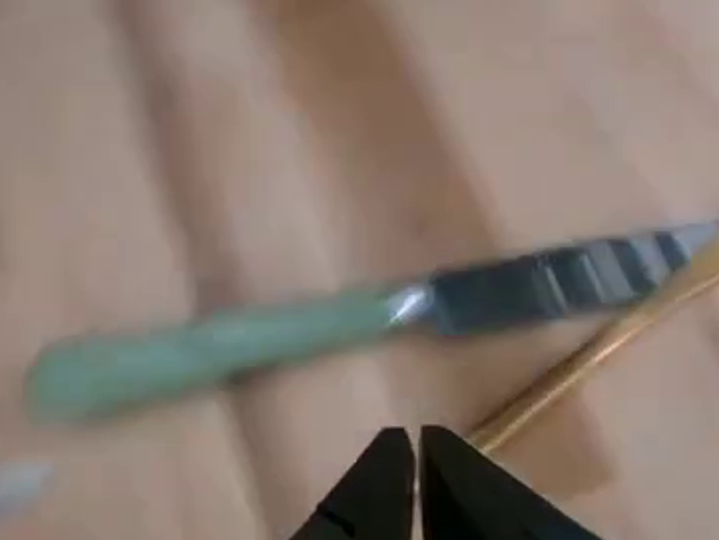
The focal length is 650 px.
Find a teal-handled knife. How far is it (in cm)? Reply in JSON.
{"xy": [98, 373], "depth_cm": 17.9}
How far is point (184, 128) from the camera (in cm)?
19.9
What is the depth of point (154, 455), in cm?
17.1
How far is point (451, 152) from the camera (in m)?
0.187
